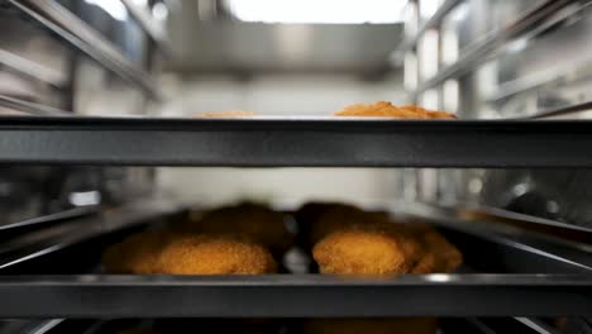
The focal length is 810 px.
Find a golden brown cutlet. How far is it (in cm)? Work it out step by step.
Pixel: (366, 251)
Edge pixels: (313, 251), (419, 251)
Size in pixels = 419 - 313 = 106 px
Real size ≈ 8.0 cm
Distance = focal length × real size / size in pixels = 810 × 8.0 / 106 = 61.1 cm
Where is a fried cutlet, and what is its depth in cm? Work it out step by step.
Pixel: (248, 224)
Edge pixels: (187, 224), (292, 235)
Size in pixels = √((292 - 187)² + (235 - 224)²) = 106 px
Real size ≈ 9.7 cm
Distance = focal length × real size / size in pixels = 810 × 9.7 / 106 = 74.1 cm
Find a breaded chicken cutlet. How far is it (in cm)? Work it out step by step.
Pixel: (187, 254)
Edge pixels: (104, 253), (271, 256)
Size in pixels = √((271 - 104)² + (256 - 253)²) = 167 px
Real size ≈ 12.8 cm
Distance = focal length × real size / size in pixels = 810 × 12.8 / 167 = 62.1 cm
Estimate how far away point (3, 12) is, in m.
0.619
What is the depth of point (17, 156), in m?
0.512
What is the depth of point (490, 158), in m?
0.519
